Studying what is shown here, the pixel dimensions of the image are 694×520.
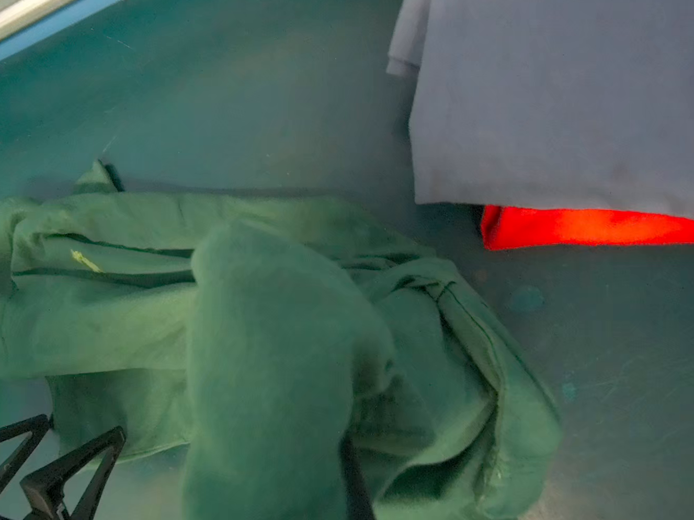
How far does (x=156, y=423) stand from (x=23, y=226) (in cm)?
20.6

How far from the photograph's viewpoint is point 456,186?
189mm

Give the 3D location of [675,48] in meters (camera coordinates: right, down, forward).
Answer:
(0.130, -0.080, 0.158)

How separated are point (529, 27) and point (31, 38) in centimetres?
46.2

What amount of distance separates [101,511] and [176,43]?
392 millimetres

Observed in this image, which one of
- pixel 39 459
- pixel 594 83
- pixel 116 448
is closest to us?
pixel 594 83

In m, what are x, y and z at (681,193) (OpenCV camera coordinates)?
(0.137, -0.026, 0.167)

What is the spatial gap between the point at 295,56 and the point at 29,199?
29.3 centimetres

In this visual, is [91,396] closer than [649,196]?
No

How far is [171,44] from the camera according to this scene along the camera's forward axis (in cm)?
29.2

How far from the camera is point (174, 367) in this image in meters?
0.27

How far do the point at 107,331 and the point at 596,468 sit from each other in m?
0.34

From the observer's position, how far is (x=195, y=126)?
0.935ft

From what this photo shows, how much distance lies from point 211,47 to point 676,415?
0.39m

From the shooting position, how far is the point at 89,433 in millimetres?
284

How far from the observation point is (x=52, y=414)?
29.2 cm

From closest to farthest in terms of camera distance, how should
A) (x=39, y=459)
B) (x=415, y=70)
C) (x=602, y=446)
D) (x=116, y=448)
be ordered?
1. (x=415, y=70)
2. (x=602, y=446)
3. (x=116, y=448)
4. (x=39, y=459)

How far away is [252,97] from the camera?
0.907 feet

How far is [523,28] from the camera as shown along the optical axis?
16.5 cm

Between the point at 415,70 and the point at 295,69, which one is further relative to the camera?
the point at 295,69

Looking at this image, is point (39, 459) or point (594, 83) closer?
point (594, 83)

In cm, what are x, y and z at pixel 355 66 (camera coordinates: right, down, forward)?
(0.5, -13.7, 26.4)

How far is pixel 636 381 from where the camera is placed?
22.8 centimetres
